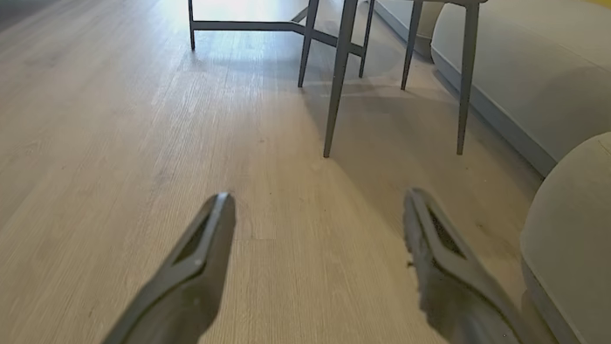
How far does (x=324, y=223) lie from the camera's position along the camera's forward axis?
90.8cm

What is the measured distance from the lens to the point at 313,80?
5.179ft

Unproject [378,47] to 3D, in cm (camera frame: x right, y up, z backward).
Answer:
(34.8, 59.8, -198.8)

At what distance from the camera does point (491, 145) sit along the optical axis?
4.061ft

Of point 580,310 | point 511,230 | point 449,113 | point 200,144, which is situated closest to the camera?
point 580,310

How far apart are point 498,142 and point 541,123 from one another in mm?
241

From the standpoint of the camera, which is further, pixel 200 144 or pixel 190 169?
pixel 200 144

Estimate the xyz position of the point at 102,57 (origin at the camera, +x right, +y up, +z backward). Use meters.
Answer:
(-0.797, 0.454, -1.687)

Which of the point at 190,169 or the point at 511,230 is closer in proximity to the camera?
the point at 511,230

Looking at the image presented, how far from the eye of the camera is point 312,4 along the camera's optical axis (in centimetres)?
138.0

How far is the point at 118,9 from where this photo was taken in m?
2.299

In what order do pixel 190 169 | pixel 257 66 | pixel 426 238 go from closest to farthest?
pixel 426 238, pixel 190 169, pixel 257 66

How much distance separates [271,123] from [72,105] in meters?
0.611

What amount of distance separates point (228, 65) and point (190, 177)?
0.766 m

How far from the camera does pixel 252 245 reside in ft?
2.759

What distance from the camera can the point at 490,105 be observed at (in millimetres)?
1283

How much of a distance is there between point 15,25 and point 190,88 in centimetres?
112.9

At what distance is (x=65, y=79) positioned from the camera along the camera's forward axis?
1.475 m

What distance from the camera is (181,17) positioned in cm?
222.4

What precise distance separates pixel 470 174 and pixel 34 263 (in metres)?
0.982

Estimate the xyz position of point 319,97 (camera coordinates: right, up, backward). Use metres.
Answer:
(0.047, 0.260, -1.458)

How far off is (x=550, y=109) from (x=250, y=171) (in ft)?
2.455

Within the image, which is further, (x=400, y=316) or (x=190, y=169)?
(x=190, y=169)
